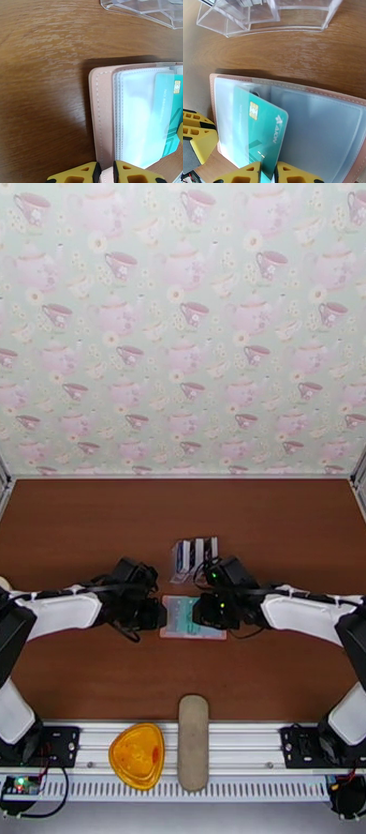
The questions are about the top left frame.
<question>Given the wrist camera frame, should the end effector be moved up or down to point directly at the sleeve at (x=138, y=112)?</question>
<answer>up</answer>
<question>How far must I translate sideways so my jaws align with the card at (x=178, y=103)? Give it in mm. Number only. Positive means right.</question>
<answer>61</answer>
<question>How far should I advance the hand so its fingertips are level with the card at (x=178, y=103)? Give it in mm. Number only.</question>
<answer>33</answer>
